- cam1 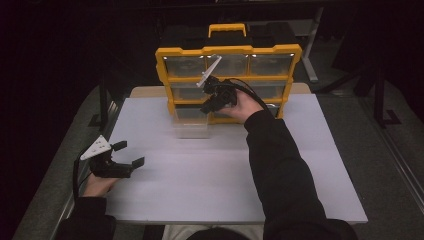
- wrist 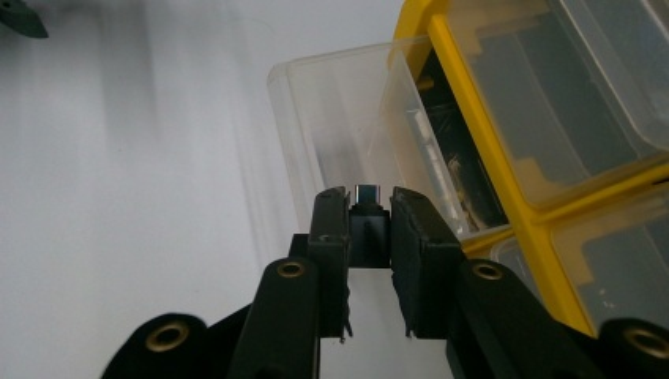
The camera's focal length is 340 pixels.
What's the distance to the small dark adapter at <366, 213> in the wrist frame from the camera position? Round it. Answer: 10 cm
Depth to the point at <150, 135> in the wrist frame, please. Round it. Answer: 29 cm
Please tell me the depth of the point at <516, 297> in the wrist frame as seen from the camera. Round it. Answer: 6 cm
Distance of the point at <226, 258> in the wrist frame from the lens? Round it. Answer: 26 cm
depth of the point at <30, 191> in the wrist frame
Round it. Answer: 27 cm
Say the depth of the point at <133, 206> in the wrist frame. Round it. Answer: 27 cm
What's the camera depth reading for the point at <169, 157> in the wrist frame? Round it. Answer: 28 cm
